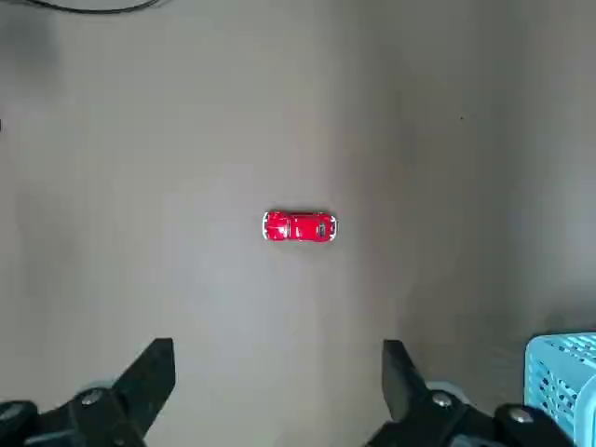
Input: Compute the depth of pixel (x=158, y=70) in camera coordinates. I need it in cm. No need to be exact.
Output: 56 cm
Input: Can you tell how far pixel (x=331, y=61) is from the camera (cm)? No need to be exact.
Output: 55 cm
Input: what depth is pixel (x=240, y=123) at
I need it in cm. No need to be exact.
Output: 57 cm
